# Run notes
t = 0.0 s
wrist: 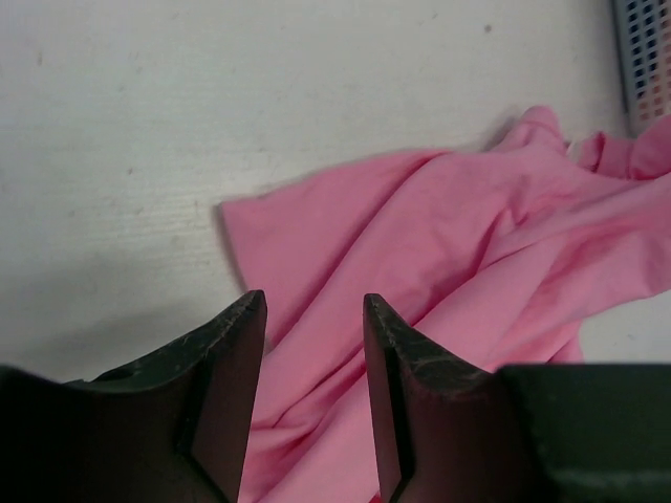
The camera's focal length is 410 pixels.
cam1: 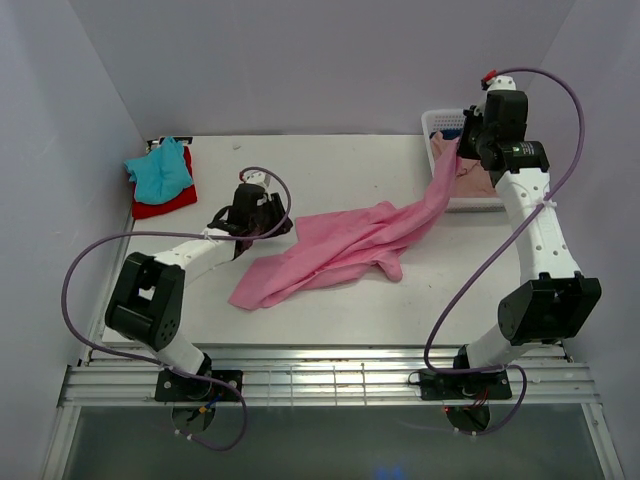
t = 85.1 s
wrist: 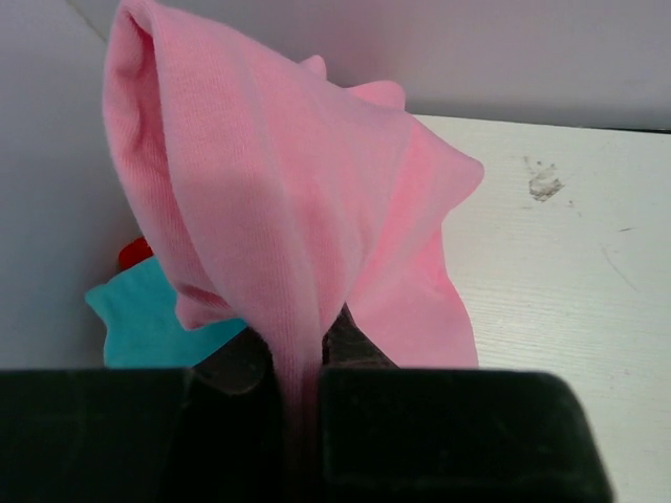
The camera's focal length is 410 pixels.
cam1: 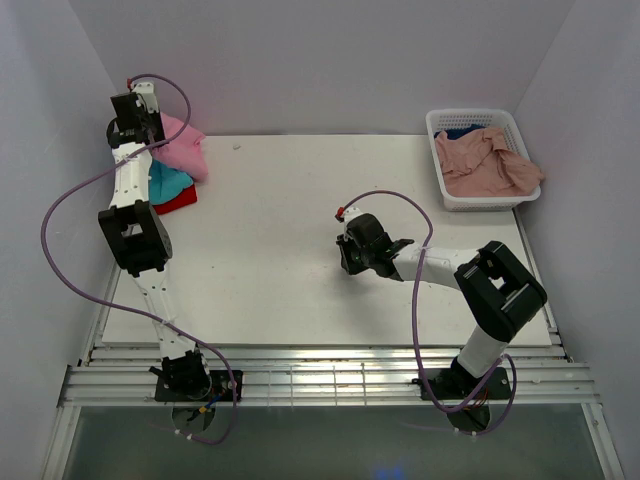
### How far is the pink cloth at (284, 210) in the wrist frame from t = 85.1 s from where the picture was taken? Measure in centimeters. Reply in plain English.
The pink cloth at (284, 210) in the wrist frame from t = 85.1 s sits about 9.9cm away.

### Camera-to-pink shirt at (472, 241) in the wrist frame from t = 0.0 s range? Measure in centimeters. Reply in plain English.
It's about 29.3cm away.

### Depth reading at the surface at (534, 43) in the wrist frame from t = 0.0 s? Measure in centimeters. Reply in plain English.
Maybe 35.5cm.

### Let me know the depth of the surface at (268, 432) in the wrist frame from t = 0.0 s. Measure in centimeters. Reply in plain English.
22.7cm or so.

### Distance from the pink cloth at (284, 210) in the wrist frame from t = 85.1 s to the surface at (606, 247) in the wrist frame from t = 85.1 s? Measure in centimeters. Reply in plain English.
About 31.2cm.

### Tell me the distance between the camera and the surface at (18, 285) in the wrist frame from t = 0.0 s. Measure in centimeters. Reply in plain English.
18.7cm.

